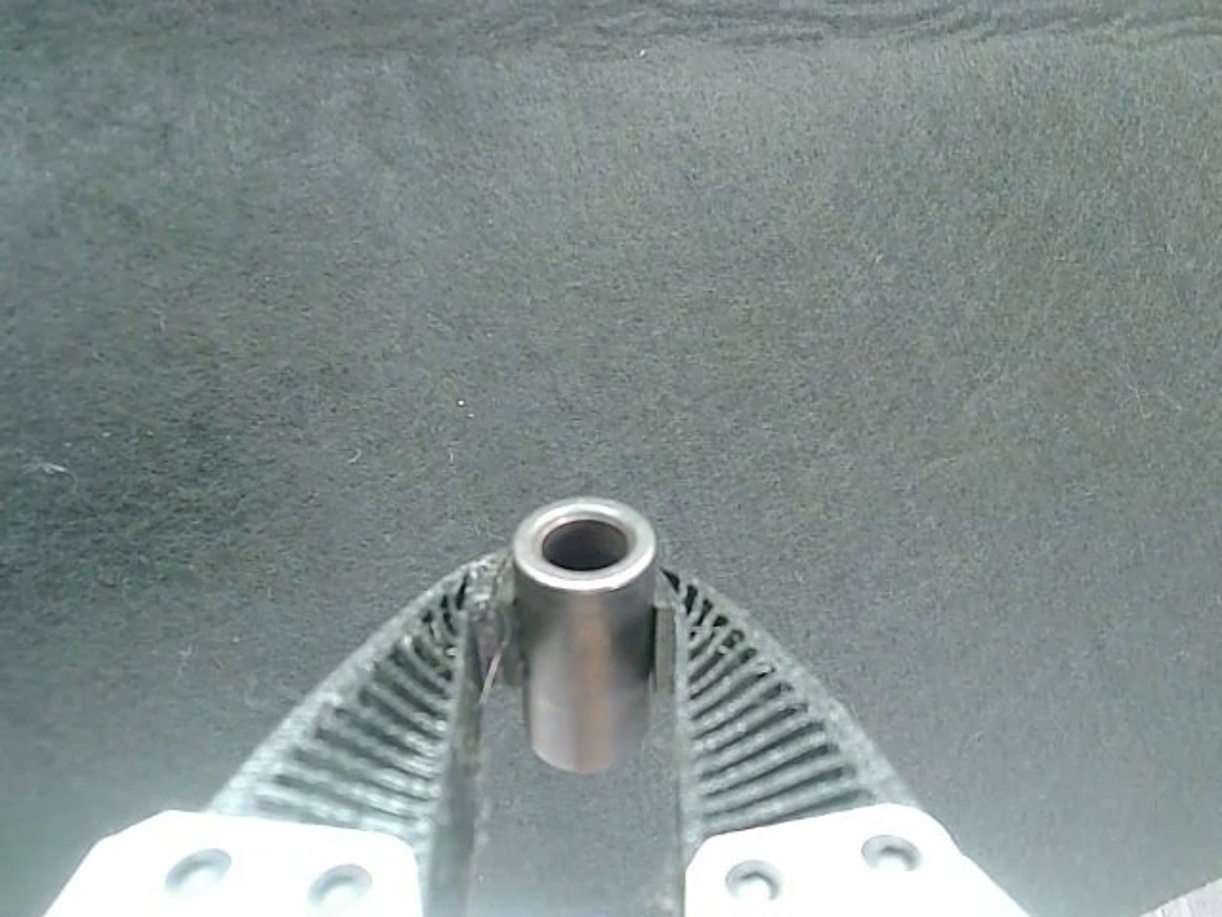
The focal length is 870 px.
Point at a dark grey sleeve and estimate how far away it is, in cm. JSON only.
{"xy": [583, 642], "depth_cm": 11.6}
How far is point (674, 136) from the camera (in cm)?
27.1
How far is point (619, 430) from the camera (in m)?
0.248
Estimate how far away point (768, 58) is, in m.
0.289
